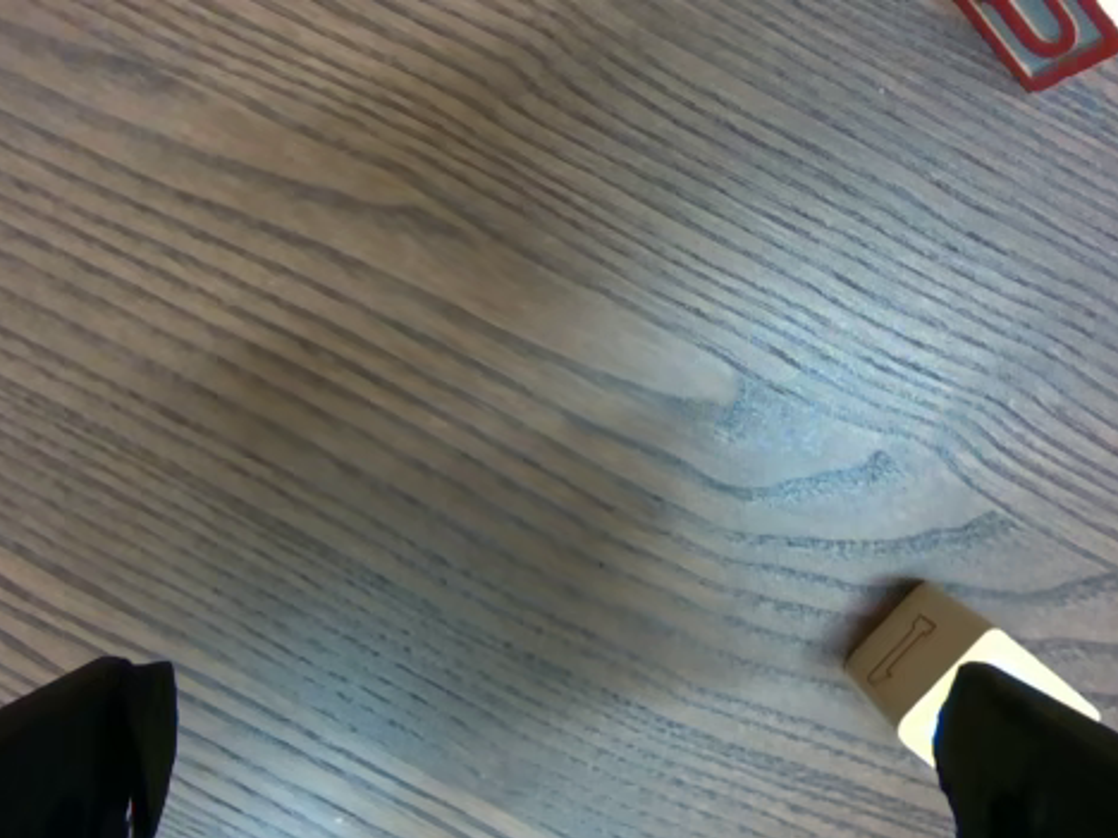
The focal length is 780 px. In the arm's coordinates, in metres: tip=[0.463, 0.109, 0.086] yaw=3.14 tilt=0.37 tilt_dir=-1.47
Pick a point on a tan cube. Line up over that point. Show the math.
Tan cube: at (925, 648)
Spot straight below the gripper: (536, 545)
Error right in the picture: about 0.082 m
Error up in the picture: about -0.017 m
Picture right, in the arm's axes = (cos(yaw), sin(yaw)) = (cos(3.14), sin(3.14)) = (-1.000, 0.002)
Picture up, in the arm's axes = (-sin(yaw), cos(yaw)) = (-0.002, -1.000)
Move = error right * picture right + error up * picture up = 0.082 * (-1.000, 0.002) + (-0.017) * (-0.002, -1.000) = (-0.082, 0.017) m
Goal = tip + move = (0.463, 0.109) + (-0.082, 0.017) = (0.381, 0.126) m
Distance to move = sqrt((-0.082)^2 + 0.017^2) = 0.084 m
Lined up before moving (within 0.02 m)? 0.084 >= 0.02, so no
